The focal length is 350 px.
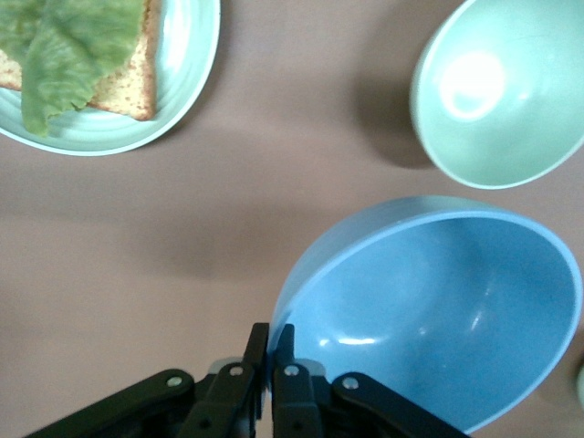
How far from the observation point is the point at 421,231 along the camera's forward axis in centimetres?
17.5

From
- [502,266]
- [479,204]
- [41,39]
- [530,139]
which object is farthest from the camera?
[530,139]

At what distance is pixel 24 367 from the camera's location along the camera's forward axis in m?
0.358

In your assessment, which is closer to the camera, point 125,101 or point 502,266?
point 502,266

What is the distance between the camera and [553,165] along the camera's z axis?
25.4 centimetres

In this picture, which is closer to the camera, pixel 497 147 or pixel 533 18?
pixel 533 18

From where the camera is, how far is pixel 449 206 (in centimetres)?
12.6

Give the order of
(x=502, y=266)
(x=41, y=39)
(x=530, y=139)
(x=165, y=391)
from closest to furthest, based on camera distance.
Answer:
(x=165, y=391) < (x=502, y=266) < (x=41, y=39) < (x=530, y=139)

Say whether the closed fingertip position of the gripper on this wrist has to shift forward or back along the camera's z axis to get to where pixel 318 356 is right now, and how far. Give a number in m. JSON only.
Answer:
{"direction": "forward", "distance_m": 0.026}

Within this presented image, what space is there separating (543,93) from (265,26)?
8.38 inches

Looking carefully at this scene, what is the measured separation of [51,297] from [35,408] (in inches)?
6.04

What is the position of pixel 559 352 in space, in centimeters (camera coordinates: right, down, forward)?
(11.8, 5.8, 15.7)

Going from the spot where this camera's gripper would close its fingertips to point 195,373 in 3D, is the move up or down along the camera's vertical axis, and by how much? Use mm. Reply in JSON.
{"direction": "down", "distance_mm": 100}

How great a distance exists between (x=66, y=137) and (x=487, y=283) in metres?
0.293

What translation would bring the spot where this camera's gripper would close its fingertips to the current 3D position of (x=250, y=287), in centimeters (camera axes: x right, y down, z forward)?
(-3.2, 0.0, 17.5)

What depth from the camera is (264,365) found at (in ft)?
0.438

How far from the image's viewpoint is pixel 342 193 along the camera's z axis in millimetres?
309

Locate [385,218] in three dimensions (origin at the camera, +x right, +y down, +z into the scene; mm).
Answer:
(33, -2, 130)

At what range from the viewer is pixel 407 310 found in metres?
0.199

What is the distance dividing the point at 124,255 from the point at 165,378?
0.774 feet

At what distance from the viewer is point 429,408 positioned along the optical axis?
0.185m

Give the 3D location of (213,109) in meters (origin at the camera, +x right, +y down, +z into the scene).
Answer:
(-0.062, -0.087, 0.272)

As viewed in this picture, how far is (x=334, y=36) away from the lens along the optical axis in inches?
10.15

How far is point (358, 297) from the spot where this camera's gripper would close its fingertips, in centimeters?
5.8

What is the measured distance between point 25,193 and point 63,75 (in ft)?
0.405

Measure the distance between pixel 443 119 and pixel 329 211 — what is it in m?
0.117
